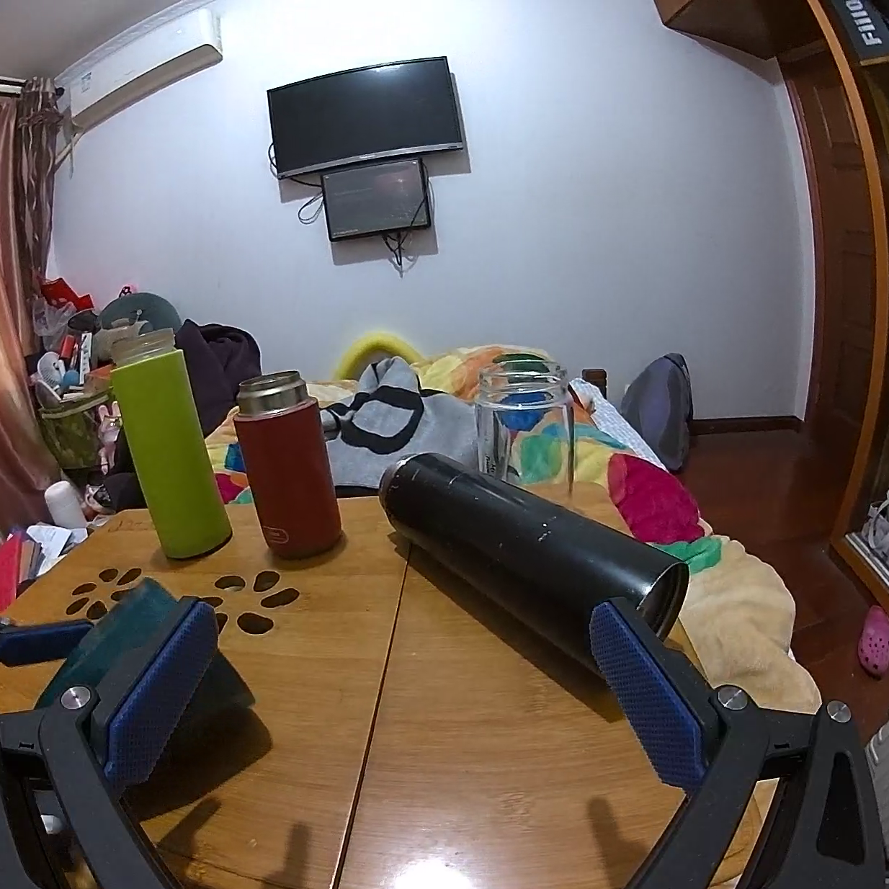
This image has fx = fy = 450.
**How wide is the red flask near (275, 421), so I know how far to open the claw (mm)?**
58 millimetres

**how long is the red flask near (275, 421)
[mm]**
130 millimetres

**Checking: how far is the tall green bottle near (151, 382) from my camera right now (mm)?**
285 millimetres

